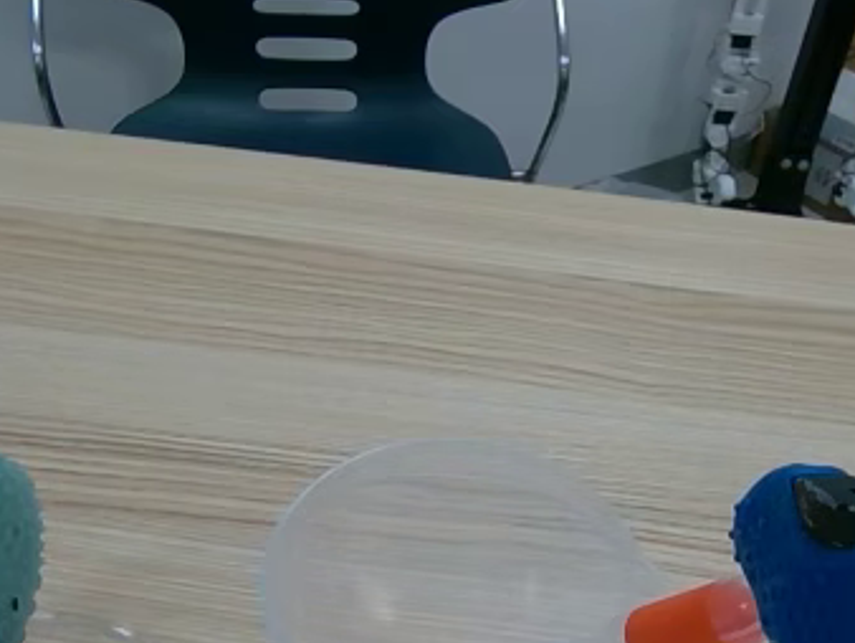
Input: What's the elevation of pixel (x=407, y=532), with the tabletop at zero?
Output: 7.7 centimetres
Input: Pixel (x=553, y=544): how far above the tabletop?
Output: 8.0 centimetres
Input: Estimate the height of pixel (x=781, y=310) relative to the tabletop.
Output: 0.0 centimetres
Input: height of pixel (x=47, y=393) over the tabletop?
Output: 0.0 centimetres
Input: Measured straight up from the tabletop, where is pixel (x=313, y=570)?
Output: 8.0 centimetres
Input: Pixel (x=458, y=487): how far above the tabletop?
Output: 8.7 centimetres
